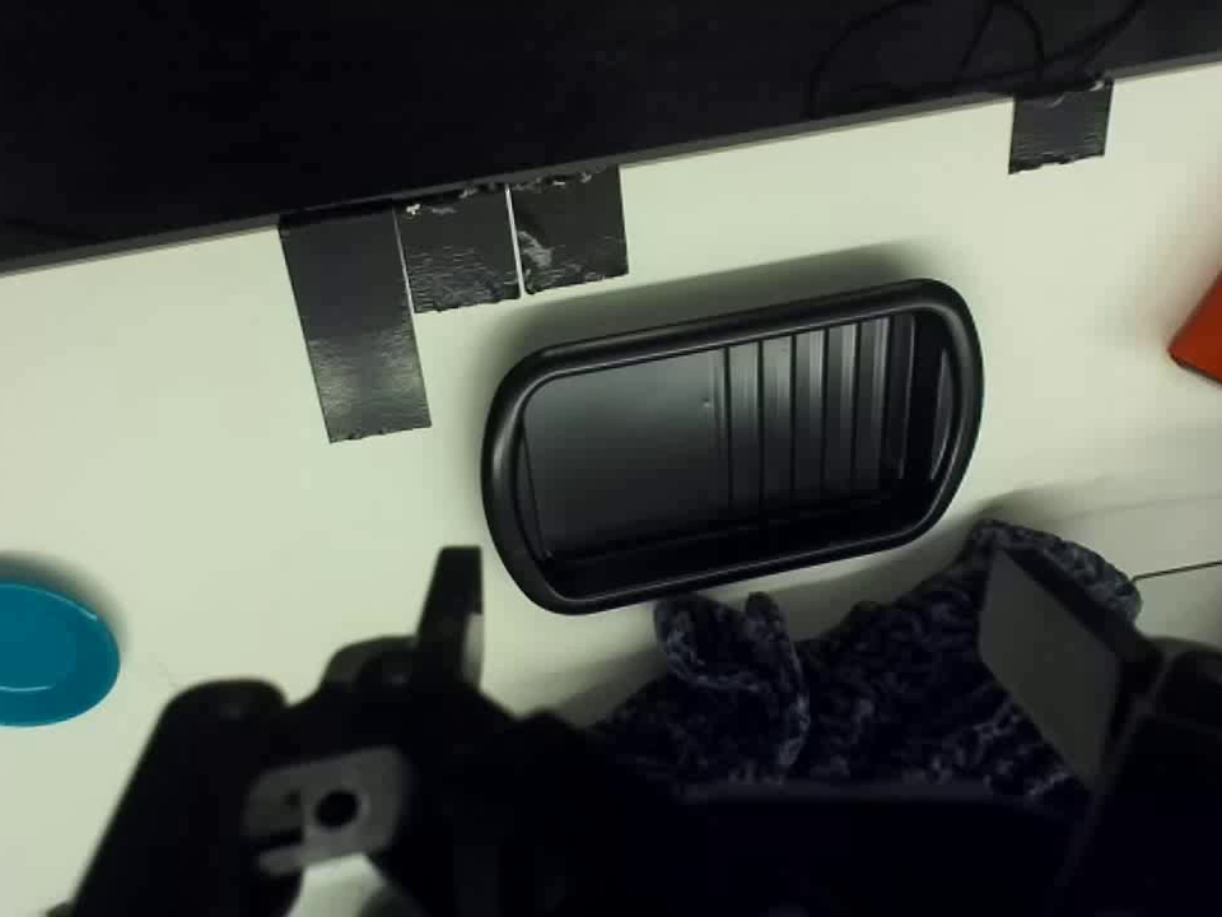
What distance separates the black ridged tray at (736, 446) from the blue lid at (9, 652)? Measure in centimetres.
38.5
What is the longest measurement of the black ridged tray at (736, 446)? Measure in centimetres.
25.9
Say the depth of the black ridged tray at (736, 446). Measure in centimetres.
49.1
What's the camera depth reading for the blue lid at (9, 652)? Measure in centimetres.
47.1
